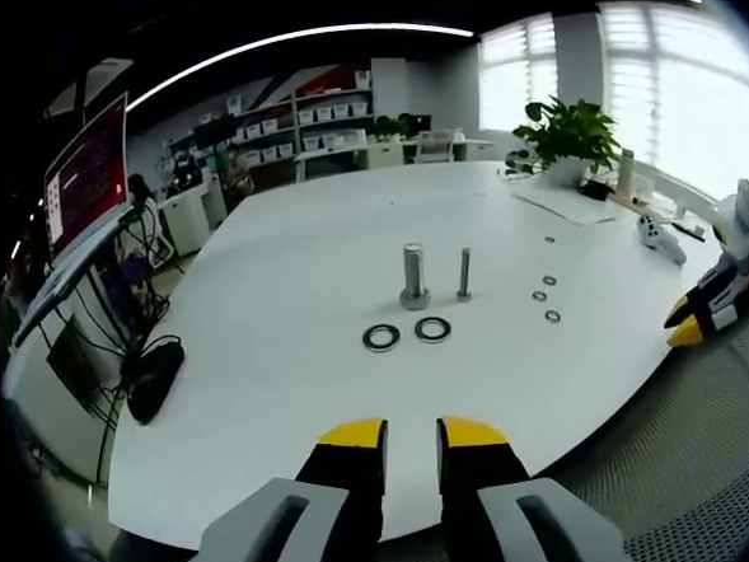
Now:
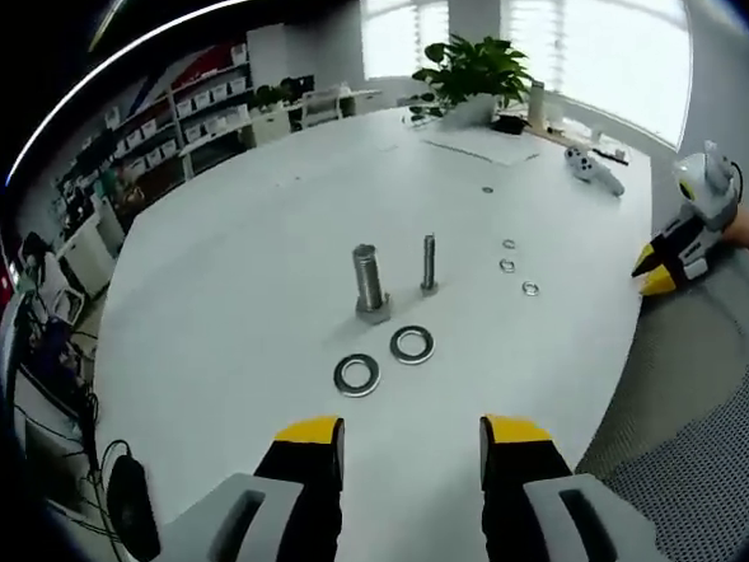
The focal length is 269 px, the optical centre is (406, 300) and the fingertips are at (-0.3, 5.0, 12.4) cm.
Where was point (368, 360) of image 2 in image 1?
[393, 330]
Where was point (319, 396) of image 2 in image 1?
[346, 346]
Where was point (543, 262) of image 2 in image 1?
[577, 300]
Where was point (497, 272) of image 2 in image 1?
[529, 299]
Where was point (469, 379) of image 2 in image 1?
[468, 367]
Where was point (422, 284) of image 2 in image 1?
[458, 291]
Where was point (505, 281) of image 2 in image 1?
[533, 307]
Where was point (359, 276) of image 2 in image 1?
[406, 268]
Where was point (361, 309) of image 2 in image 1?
[403, 296]
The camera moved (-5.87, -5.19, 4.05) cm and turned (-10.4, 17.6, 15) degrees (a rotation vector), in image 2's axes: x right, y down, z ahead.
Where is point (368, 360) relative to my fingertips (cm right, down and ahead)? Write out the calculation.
Same point in image 1: (393, 330)
Lens distortion: small
Corrected for the turn = (393, 330) rotated by (10.4, -17.6, -15) degrees = (310, 295)
Shift in y = 295 - 360 = -65 px
Pixels from centre = 295 - 300 = -5 px
Depth = (focal length * move down - pixels from centre * move ahead) / shift = (269 * (-5.19) - (-5) * 4.05) / (-65) = (-1396.11 - (-20.25)) / (-65) = -1375.86 / (-65) = 21.2 cm
Right of the camera ≈ -3.1 cm
Down from the camera ≈ 4.9 cm
From the fingertips = (right, down, depth) - fingertips = (-3.1, 4.9, 21.2) - (-0.3, 5.0, 12.4) = (-2.8, -0.1, 8.8) cm
Would closing now pinch that exact spot? no
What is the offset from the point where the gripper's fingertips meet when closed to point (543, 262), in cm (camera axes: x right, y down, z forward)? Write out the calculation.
Same point in image 1: (577, 300)
Lens distortion: too large to triangulate
Depth ≈ 28.4 cm
Right of the camera ≈ 16.0 cm
Down from the camera ≈ -4.4 cm
From the fingertips = (right, down, depth) - fingertips = (16.0, -4.4, 28.4) - (-0.3, 5.0, 12.4) = (16.3, -9.4, 16.0) cm
Would closing now pinch that exact spot? no
